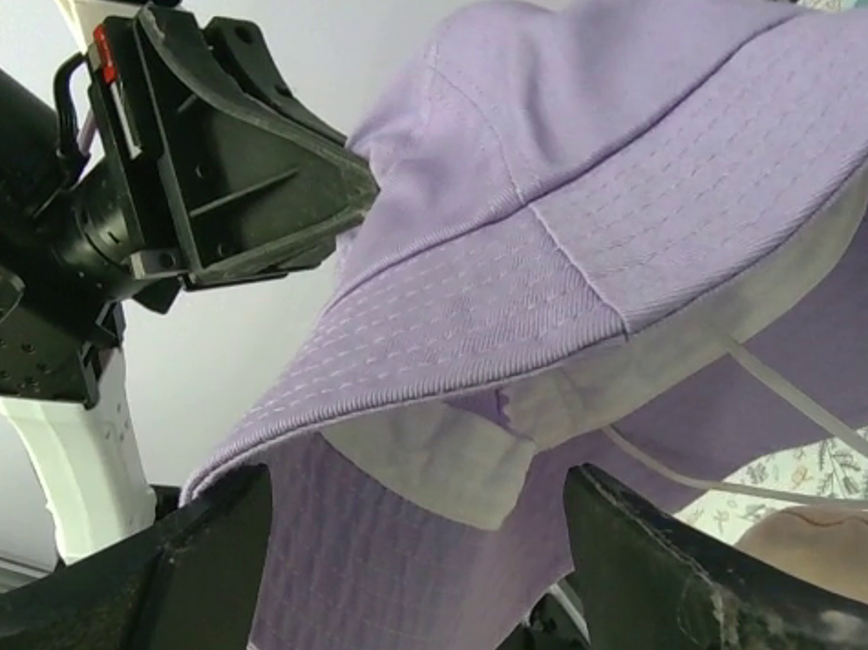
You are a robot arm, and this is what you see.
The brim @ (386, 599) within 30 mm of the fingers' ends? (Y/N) N.
